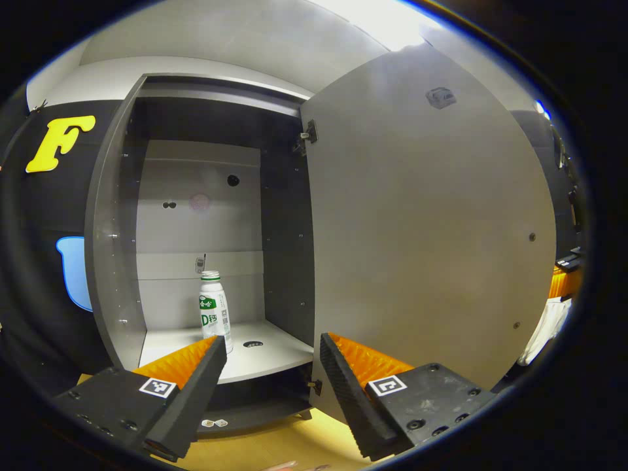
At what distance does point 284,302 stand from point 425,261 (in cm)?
37.0

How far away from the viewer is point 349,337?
295 mm

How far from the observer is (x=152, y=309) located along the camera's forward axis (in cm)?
39.6

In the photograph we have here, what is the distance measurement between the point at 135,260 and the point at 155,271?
0.222 feet

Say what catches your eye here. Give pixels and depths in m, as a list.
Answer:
- cabinet shelf (272, 350): 0.385 m

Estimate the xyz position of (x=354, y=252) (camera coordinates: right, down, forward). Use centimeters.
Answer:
(6.0, 2.9, 30.6)

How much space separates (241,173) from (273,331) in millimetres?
530

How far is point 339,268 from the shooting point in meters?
0.327

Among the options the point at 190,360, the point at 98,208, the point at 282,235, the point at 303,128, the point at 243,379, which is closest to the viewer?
the point at 190,360

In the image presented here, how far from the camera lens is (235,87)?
0.317 meters

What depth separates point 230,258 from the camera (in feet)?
1.790

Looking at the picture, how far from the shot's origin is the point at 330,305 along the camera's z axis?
0.336m

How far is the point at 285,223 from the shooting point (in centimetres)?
48.8

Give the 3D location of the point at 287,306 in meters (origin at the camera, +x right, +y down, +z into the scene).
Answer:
(-0.059, 0.196, 0.480)

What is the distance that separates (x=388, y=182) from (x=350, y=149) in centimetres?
9.6

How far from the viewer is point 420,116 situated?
203 millimetres

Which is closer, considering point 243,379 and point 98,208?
point 98,208

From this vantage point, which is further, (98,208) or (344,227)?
(344,227)
